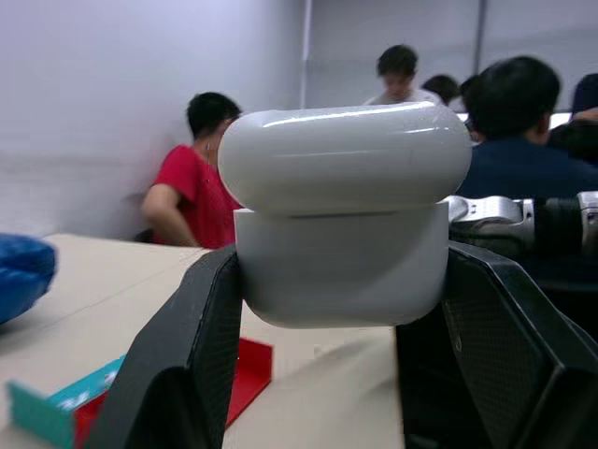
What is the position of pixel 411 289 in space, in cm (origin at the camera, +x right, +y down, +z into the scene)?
(2.6, 1.4, 8.5)

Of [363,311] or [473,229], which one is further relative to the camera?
[473,229]

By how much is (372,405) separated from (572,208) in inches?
10.10

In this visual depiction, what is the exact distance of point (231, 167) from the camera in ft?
0.256

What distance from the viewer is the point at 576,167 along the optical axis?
0.816 m

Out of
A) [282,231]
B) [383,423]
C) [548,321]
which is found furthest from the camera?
[383,423]

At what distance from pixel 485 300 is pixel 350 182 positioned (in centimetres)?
3.5

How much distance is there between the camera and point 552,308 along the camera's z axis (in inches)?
2.54

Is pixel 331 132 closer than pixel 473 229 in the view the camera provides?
Yes

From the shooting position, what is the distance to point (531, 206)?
0.341 m

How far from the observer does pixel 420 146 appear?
0.237 feet

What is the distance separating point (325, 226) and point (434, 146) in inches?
1.13

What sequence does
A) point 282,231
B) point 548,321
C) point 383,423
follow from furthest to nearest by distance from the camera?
point 383,423 > point 282,231 > point 548,321

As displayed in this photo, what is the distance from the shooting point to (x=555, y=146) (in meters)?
0.867

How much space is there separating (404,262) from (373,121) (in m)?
0.033

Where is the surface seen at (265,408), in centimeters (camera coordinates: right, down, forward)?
(-2.7, 15.4, 31.3)

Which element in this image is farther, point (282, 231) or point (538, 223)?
point (538, 223)

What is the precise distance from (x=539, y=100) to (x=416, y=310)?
37.46 inches

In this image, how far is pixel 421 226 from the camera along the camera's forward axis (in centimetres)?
8.4

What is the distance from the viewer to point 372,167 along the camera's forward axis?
73 millimetres

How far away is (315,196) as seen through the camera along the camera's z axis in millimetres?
77

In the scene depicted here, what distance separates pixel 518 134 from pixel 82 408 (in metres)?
0.960

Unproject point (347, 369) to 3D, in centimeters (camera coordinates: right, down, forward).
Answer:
(5.1, 14.5, 37.8)
